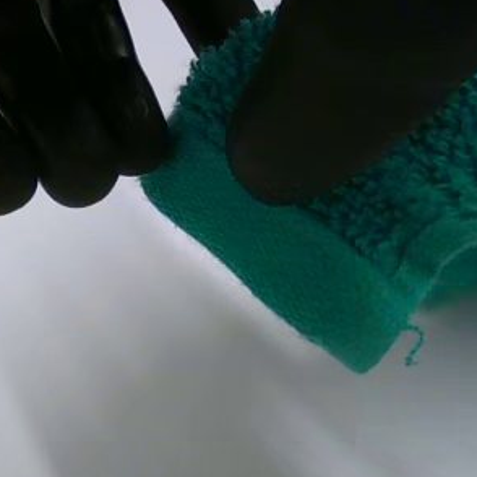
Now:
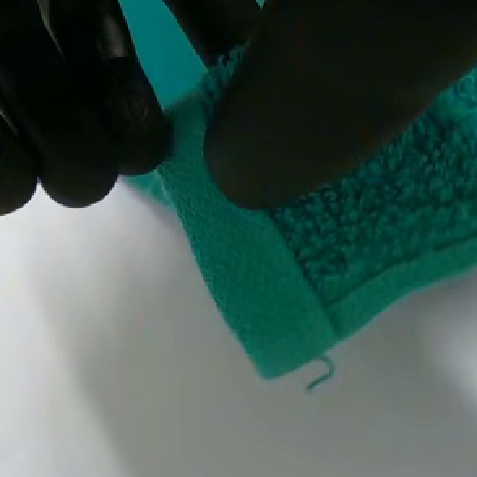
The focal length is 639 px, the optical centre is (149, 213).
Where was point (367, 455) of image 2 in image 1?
out of view
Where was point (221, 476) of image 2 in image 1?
out of view
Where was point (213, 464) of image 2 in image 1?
out of view
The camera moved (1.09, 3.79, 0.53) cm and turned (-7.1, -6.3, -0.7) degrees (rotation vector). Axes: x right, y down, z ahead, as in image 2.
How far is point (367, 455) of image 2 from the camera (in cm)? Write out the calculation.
Same point in image 1: out of view, so can't triangulate
Depth ~ 15.8 cm
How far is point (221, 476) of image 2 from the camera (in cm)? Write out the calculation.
Same point in image 1: out of view, so can't triangulate
Depth ~ 17.5 cm
